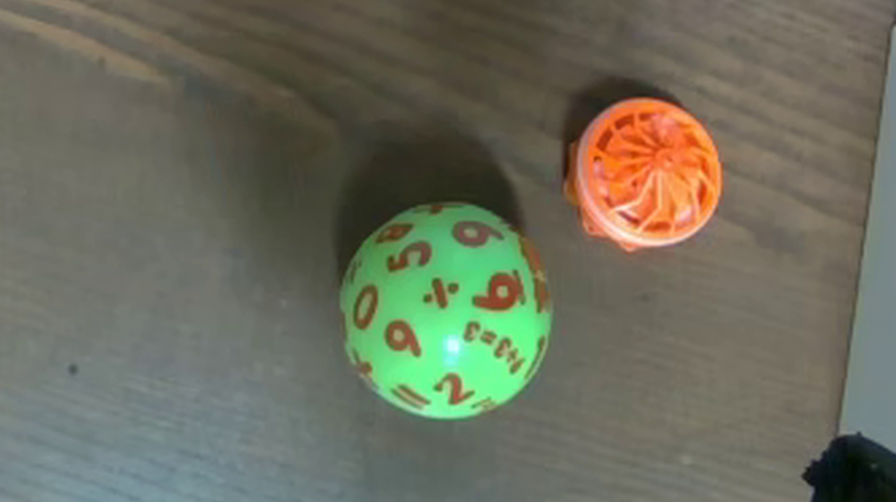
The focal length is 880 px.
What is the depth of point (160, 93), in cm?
31.6
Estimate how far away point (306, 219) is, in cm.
31.2
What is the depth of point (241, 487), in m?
0.290
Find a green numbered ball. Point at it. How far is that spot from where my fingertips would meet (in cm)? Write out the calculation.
Where the fingertips would meet: pixel (369, 484), depth ≈ 9.5 cm
Green numbered ball: pixel (446, 303), depth ≈ 24.5 cm
Forward = object depth - fingertip depth = 24.5 - 9.5 = 15.0 cm
Right of the fingertips ≈ 2.0 cm
Down from the fingertips ≈ 0.2 cm
Straight-line distance = √(forward² + right² + down²) = √(15.0² + 2.0² + 0.2²) = 15.1 cm
